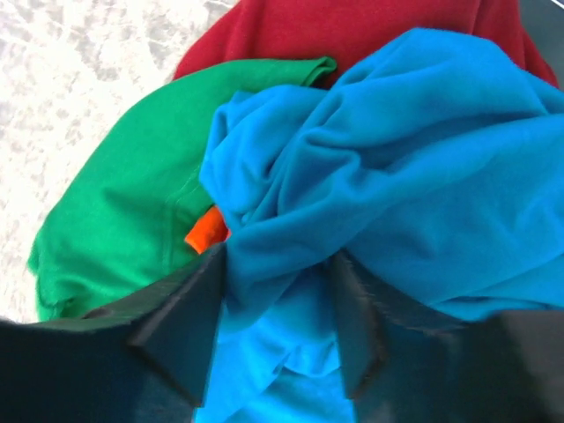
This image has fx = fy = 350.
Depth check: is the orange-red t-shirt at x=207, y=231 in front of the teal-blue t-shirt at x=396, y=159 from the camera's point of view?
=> no
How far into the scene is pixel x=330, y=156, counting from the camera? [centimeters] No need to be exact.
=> 12
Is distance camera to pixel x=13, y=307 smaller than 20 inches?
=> yes
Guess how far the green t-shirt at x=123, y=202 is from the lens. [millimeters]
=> 174
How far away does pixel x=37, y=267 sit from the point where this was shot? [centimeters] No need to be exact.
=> 18
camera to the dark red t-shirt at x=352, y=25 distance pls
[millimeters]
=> 146
